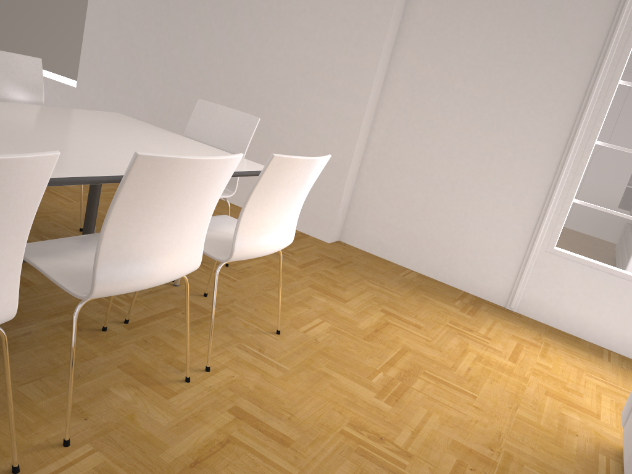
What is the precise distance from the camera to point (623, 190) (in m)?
3.62

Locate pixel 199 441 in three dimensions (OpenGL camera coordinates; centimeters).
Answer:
(-39, -72, -182)

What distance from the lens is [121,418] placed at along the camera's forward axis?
1.83 metres

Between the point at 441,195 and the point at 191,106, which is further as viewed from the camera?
the point at 191,106

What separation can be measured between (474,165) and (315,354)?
2.12m

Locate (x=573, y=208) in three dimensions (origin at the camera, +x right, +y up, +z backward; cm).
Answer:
(177, 12, -378)

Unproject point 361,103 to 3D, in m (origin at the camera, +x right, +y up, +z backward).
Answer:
(0.35, 0.93, -4.19)

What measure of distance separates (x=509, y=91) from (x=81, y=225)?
2983 mm

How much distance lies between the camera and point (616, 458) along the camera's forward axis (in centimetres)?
240

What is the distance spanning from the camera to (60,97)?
5788 millimetres

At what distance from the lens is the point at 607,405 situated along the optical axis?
2877mm

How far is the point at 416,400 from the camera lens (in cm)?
243

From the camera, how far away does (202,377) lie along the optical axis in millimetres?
2178

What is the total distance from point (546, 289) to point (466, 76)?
163 centimetres

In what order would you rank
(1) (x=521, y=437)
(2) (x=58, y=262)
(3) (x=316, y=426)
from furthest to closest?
1. (1) (x=521, y=437)
2. (3) (x=316, y=426)
3. (2) (x=58, y=262)

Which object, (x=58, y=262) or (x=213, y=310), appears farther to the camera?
(x=213, y=310)

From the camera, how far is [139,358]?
7.20ft

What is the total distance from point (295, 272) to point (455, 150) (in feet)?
5.02

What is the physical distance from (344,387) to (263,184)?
97 cm

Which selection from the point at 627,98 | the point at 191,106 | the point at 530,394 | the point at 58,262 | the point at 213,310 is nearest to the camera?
the point at 58,262

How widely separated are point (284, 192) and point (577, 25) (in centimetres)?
260

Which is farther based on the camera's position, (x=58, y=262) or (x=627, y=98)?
(x=627, y=98)

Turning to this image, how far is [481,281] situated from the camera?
408cm
